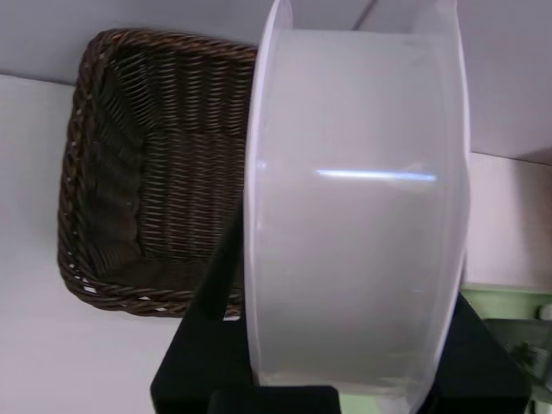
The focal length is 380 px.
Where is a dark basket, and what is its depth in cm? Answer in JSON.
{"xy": [99, 177], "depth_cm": 26.7}
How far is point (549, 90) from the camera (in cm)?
34.8
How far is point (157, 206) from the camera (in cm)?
34.6
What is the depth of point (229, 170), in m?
0.373
